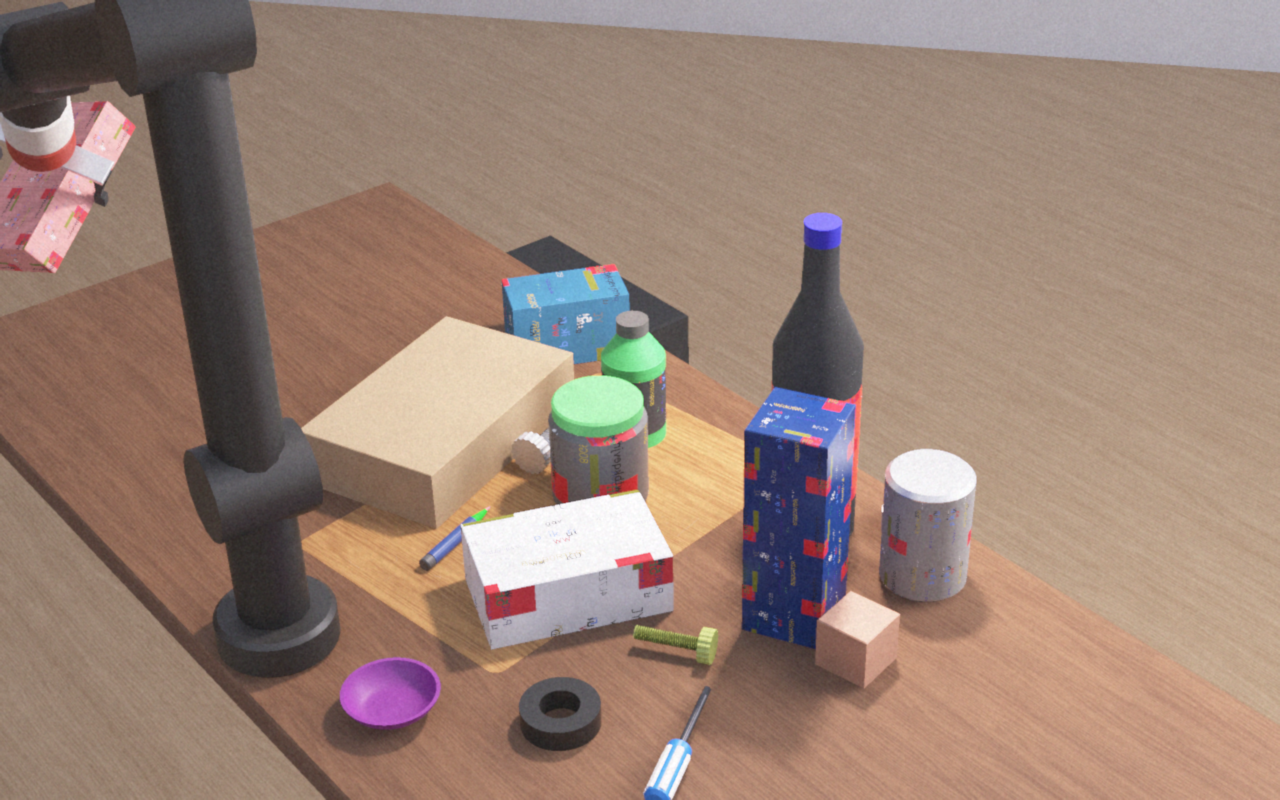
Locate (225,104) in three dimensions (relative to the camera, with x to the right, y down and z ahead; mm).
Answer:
(-282, -201, 1249)

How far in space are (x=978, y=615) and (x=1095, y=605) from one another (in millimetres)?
1546

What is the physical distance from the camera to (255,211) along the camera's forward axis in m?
4.243

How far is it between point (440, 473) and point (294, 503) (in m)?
0.225

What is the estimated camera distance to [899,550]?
4.972 feet

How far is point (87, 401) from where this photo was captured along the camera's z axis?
71.92 inches

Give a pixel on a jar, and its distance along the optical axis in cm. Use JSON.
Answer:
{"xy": [598, 440], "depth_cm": 159.1}

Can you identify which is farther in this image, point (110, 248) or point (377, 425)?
point (110, 248)

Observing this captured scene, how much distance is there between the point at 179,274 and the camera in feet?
4.294

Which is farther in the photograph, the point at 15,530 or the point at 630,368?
the point at 15,530

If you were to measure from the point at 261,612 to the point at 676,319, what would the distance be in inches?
63.00

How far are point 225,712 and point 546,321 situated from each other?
125.4cm

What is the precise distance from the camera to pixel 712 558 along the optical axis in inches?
62.73

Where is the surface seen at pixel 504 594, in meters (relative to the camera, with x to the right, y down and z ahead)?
(-0.109, 0.156, 1.471)

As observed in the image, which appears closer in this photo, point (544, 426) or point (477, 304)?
point (544, 426)

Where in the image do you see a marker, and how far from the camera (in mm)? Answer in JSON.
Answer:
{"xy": [448, 543], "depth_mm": 1600}

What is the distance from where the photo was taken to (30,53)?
140.4cm

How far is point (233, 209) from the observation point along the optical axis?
4.207 feet

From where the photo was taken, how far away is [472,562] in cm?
151.3
